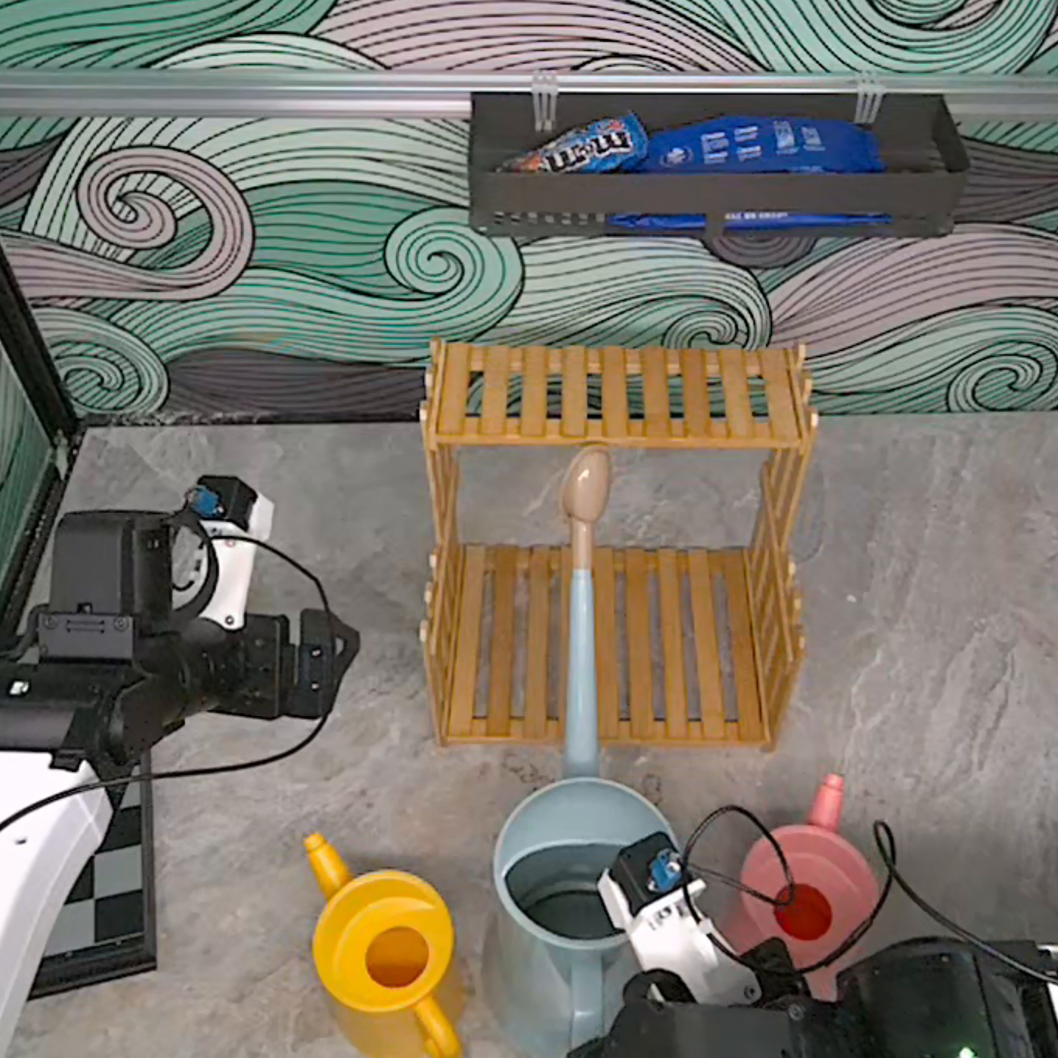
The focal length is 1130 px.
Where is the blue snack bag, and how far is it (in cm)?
(710, 142), 94.1 cm
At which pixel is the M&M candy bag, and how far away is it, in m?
(616, 145), 0.934 m
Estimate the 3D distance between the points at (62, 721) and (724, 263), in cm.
81.5
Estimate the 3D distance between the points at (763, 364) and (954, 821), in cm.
41.2
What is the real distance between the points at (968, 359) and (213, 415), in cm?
83.3
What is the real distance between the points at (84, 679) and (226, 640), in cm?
14.5
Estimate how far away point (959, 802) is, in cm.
95.1
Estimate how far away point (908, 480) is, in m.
1.194
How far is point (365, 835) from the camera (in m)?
0.940
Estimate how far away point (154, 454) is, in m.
1.211
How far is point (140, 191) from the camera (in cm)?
106.8
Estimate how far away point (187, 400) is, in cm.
126.4
